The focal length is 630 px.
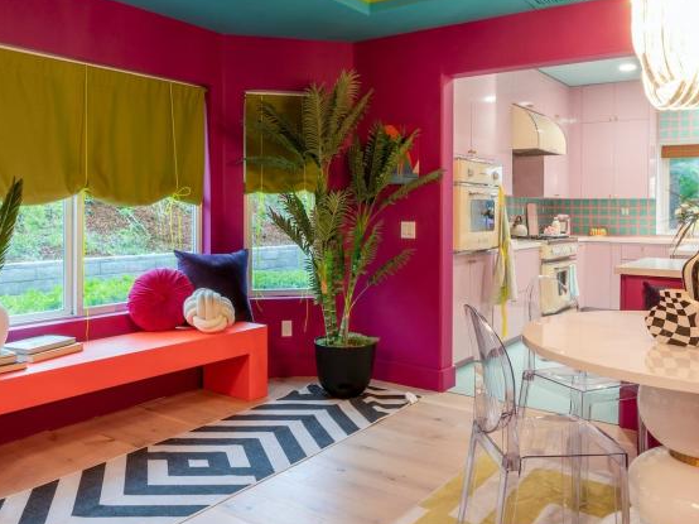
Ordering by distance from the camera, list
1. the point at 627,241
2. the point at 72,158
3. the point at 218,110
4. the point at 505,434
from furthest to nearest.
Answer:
the point at 627,241 > the point at 218,110 > the point at 72,158 > the point at 505,434

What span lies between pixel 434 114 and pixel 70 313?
2.55m

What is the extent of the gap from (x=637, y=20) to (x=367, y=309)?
2.80 m

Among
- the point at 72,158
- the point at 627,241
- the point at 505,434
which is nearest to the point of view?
the point at 505,434

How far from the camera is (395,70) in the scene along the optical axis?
426 centimetres

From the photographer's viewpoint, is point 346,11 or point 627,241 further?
point 627,241

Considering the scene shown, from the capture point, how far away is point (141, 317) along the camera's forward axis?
375 centimetres

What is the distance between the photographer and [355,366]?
392 centimetres

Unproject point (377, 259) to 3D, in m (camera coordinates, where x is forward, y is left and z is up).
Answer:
(4.47, -0.20, 0.03)

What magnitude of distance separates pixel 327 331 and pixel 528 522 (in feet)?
6.05

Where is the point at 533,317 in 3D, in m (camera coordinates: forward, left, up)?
(3.26, -0.94, -0.28)

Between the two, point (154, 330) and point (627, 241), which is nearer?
point (154, 330)

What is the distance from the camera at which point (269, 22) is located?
12.7 ft

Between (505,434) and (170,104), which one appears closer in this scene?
(505,434)

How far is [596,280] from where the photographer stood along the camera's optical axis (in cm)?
662

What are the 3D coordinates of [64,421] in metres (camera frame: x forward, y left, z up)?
(3.51, 1.53, -0.85)

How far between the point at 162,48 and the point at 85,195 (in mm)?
1041

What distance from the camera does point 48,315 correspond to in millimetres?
3549

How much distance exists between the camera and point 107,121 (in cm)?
366

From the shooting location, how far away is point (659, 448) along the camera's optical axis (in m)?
2.40

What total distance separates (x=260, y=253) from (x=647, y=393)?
111 inches

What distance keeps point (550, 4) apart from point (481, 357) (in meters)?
2.35

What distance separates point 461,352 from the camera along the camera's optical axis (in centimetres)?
457
